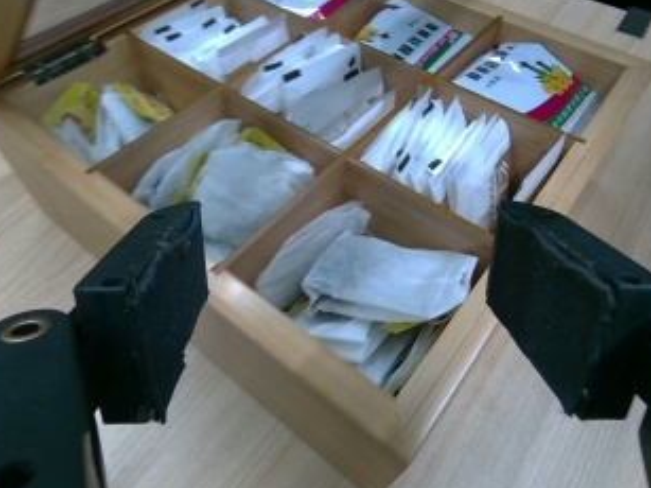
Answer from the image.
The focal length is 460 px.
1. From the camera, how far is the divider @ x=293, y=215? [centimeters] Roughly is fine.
Looks like 17 centimeters.
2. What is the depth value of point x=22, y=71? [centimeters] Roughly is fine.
It's about 21 centimeters away.
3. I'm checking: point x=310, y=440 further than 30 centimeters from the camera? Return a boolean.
False
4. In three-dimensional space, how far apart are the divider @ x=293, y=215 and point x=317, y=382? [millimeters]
It's about 66 millimeters.
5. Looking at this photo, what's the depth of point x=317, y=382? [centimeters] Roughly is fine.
The camera is 13 centimeters from point x=317, y=382.
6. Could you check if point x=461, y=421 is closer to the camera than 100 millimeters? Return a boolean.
False
